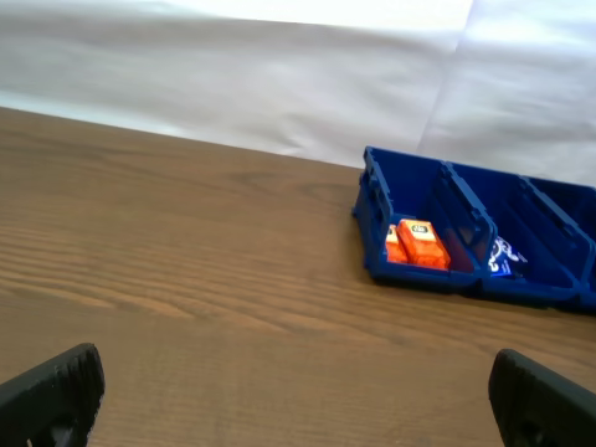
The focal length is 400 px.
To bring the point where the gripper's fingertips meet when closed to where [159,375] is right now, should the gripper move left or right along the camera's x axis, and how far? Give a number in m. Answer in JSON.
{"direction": "left", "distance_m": 0.089}

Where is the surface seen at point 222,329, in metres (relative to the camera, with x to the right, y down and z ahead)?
(-0.058, 0.081, 0.306)

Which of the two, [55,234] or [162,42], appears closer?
[55,234]

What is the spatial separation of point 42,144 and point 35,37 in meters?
0.14

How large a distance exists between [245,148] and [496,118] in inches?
14.09

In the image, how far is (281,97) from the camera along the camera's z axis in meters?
0.55

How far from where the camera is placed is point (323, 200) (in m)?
0.51

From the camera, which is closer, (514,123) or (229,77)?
(229,77)

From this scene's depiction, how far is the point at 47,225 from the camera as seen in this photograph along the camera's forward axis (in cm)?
36.5

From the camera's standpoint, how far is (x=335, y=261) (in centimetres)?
40.6

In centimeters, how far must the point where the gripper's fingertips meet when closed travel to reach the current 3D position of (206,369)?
19.8

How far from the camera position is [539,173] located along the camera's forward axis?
0.62 m

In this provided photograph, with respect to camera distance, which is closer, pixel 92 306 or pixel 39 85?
pixel 92 306

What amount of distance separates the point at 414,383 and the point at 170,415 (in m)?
0.17

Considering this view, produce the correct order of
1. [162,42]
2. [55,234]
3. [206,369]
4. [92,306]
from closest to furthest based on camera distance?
[206,369] → [92,306] → [55,234] → [162,42]

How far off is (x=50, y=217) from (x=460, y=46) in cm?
51.4

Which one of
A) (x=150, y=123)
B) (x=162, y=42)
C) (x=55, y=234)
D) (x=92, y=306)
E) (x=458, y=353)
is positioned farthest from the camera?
(x=150, y=123)

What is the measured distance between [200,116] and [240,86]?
2.83 inches

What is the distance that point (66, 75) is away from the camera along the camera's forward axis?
1.747ft

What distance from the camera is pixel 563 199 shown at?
0.50 m

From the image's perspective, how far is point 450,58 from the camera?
52.4 centimetres

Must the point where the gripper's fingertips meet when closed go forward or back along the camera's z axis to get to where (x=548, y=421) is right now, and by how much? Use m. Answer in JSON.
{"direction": "back", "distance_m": 0.025}

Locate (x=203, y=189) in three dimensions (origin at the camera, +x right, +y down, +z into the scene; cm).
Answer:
(-11.3, -4.0, 47.5)

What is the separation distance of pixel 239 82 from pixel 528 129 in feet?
1.36

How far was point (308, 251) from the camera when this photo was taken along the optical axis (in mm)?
412

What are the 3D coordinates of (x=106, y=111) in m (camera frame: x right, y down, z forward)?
(-0.271, -0.159, 0.560)

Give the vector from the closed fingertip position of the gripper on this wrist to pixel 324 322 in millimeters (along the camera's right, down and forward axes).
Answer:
(24, 46, 237)
